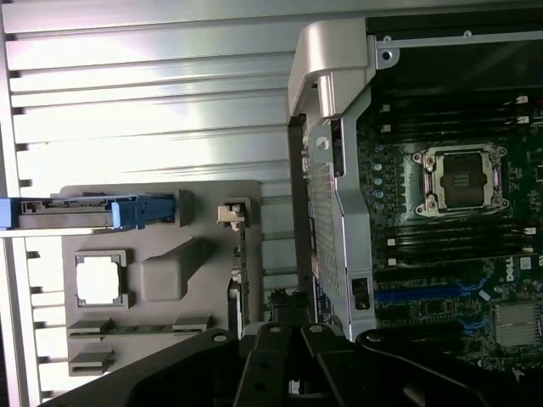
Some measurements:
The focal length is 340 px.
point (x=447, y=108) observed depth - 34.8 centimetres
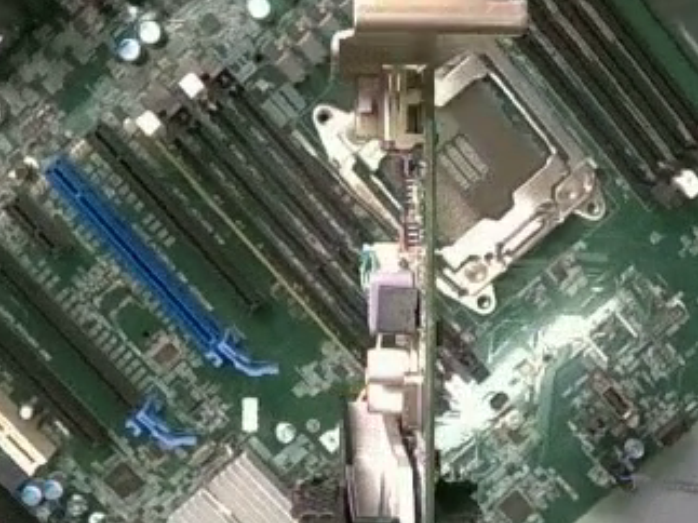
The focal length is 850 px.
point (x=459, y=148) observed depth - 32.3 centimetres
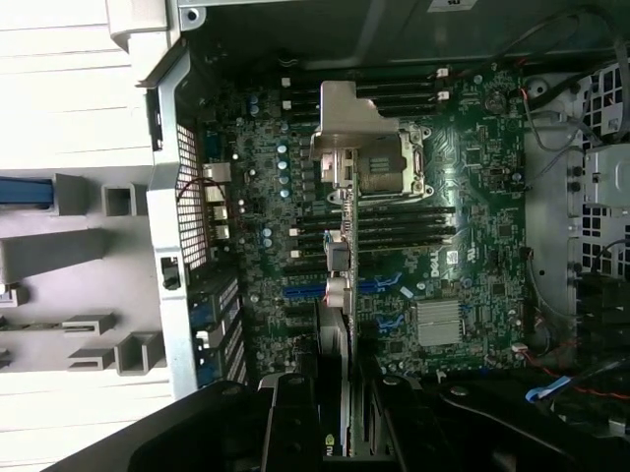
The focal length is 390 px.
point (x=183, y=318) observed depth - 23.0 centimetres
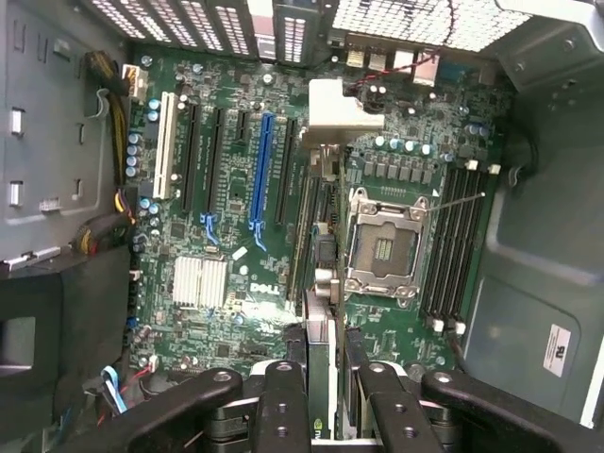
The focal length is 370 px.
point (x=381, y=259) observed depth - 33.2 centimetres
